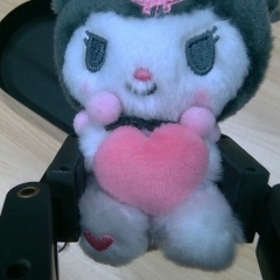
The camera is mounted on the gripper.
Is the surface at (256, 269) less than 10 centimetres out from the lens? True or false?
False.

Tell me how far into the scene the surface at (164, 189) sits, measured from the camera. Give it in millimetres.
About 73 millimetres.

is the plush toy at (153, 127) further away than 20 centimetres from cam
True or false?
False.

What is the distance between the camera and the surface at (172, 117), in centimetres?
About 8.1 centimetres.

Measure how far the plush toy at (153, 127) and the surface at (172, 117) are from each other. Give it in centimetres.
About 0.7 centimetres.

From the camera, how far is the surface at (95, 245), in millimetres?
About 77 millimetres.

